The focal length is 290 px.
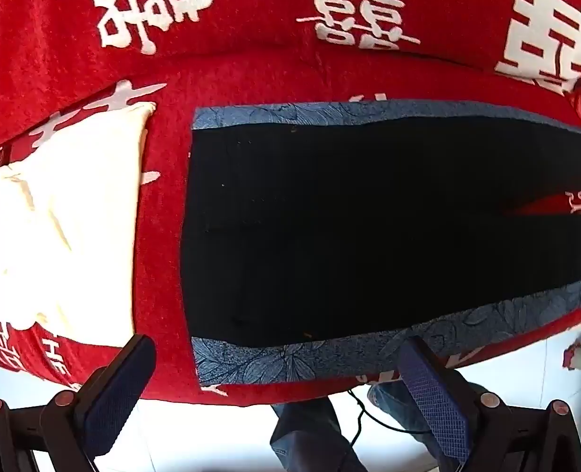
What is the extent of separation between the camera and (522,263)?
30.1cm

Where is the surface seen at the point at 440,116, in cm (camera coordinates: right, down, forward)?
(22.3, -17.8, 36.4)

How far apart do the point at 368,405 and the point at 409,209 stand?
676mm

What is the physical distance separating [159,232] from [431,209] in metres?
0.335

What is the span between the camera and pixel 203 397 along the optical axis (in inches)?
13.20

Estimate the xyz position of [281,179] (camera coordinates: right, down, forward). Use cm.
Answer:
(-1.0, -6.6, 33.9)

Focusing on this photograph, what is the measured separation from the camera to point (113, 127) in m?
0.369

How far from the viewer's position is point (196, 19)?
32.0 cm

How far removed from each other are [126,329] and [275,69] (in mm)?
446

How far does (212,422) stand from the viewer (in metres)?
0.722

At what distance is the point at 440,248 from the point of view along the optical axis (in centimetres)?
31.1

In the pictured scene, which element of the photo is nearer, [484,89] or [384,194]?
[384,194]

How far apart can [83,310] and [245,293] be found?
23.5cm

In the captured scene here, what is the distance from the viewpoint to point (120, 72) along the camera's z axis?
0.371m

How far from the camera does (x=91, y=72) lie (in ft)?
1.125

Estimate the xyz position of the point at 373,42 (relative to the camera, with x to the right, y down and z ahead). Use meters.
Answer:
(0.134, -0.306, 0.372)

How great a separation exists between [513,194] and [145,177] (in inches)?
20.36

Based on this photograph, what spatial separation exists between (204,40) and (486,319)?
21.95 inches

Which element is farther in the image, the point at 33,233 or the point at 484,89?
the point at 484,89

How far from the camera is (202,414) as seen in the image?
0.727m
